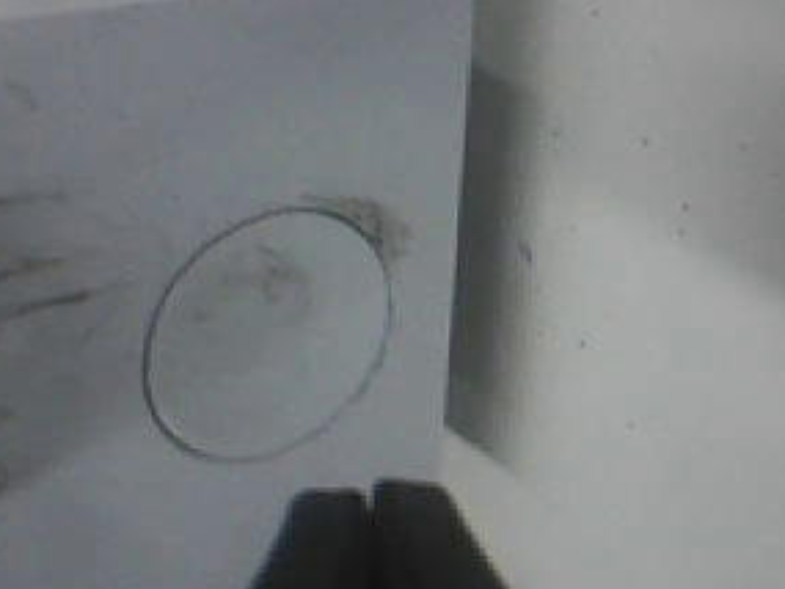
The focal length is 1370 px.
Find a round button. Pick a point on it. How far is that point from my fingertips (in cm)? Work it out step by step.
Where the fingertips would meet: pixel (361, 586), depth ≈ 12.0 cm
Round button: pixel (271, 326), depth ≈ 17.2 cm
Ahead = object depth - fingertip depth = 17.2 - 12.0 = 5.2 cm
Right of the fingertips ≈ -1.1 cm
Down from the fingertips ≈ -1.9 cm
Distance = √(ahead² + right² + down²) = √(5.2² + (-1.1)² + (-1.9)²) = 5.6 cm
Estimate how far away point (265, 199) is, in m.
0.164
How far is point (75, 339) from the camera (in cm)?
15.7
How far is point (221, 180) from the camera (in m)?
0.160
